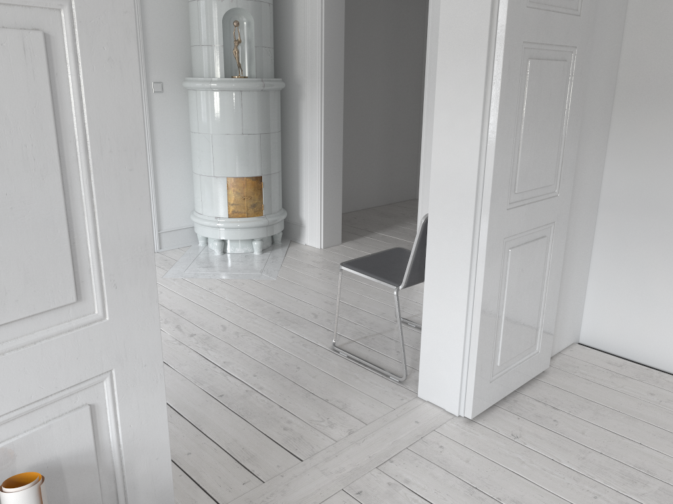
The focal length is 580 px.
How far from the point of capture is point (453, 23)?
2.11 meters

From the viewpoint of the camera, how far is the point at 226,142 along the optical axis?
429 centimetres

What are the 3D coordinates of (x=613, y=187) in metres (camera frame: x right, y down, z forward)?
(1.38, -0.31, 2.91)

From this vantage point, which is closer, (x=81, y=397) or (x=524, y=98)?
(x=81, y=397)

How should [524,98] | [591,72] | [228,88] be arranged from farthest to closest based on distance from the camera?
[228,88] > [591,72] > [524,98]

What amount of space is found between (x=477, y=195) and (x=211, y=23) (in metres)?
2.78

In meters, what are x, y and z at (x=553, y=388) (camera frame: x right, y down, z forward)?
(0.99, 0.64, 2.68)

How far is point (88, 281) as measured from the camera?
114 centimetres

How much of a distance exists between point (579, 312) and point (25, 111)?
9.37 ft

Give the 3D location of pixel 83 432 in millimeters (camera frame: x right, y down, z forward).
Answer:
(-517, 372, 1188)

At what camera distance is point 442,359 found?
2.45 meters

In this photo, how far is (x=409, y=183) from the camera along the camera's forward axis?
22.0 ft

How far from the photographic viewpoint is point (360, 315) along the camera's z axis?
3473 mm

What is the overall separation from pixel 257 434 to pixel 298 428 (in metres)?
0.16

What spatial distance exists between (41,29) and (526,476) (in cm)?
200

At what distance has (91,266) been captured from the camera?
114 centimetres

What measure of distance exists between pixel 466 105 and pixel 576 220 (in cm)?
106

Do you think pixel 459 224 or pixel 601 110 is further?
pixel 601 110

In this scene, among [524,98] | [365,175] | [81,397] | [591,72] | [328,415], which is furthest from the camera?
[365,175]

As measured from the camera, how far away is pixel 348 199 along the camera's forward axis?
239 inches

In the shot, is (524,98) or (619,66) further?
(619,66)

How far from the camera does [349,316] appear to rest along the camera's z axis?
136 inches

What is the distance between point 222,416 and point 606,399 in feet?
5.53
